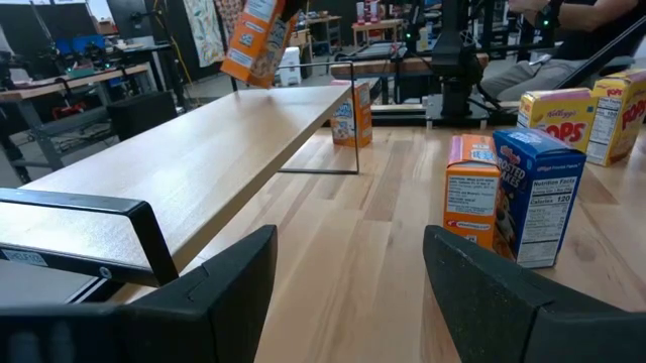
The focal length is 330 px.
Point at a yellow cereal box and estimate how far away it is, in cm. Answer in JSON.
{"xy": [620, 89], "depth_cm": 40.5}
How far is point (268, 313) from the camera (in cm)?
30.9
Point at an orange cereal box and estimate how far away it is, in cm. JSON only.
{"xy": [341, 122], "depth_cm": 64.4}
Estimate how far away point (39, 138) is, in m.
2.743
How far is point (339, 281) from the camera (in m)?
0.335
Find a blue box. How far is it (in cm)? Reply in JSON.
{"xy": [541, 164], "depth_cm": 26.4}
